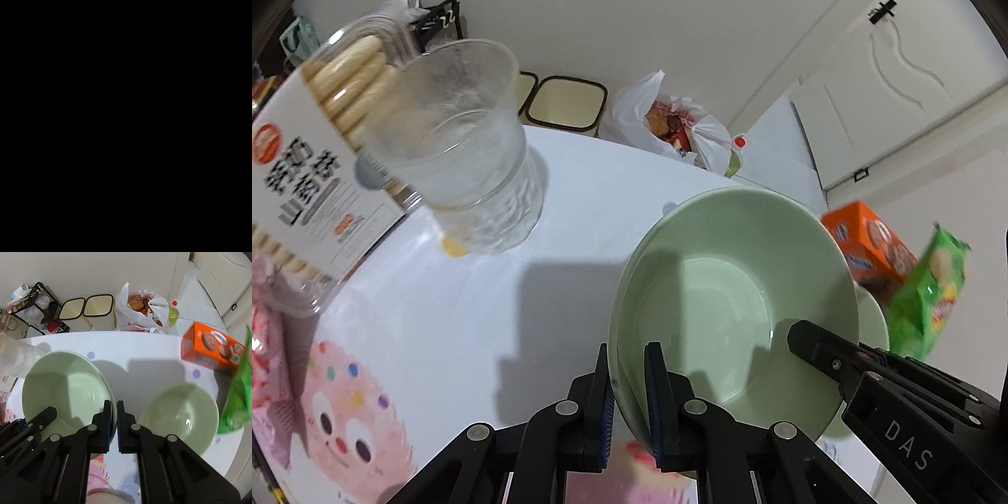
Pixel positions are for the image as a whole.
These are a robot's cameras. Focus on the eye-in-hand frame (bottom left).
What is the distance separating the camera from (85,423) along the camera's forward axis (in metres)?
0.142

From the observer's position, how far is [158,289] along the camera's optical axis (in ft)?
2.008

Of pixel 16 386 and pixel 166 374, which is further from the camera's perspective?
pixel 16 386

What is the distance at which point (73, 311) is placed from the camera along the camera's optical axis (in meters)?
0.733

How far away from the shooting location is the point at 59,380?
5.32 inches

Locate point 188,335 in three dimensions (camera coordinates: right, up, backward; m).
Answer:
(0.096, 0.063, -0.155)

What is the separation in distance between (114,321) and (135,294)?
260 mm

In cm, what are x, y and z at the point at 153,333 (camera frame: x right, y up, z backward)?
(4.9, 7.7, -19.6)

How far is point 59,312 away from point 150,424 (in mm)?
1064

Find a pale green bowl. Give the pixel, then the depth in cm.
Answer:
[67, 383], 14.2 cm

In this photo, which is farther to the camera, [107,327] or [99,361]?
[107,327]

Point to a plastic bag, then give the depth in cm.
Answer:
(141, 308), 74.0 cm

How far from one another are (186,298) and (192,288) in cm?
29.5

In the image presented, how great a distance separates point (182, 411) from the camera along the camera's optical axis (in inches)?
6.75

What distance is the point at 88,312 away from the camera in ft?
2.338

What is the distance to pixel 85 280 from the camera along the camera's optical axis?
1.800 feet

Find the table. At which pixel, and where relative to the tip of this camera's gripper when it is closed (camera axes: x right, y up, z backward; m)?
[137,349], offset (0.033, 0.080, -0.066)

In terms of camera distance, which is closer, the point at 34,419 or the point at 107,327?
the point at 34,419

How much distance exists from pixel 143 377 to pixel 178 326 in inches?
37.59

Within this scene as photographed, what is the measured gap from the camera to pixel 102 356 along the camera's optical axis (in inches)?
7.89

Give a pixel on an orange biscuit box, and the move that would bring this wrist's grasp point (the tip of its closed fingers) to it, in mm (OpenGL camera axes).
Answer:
[209, 349], offset (128, 69, 0)
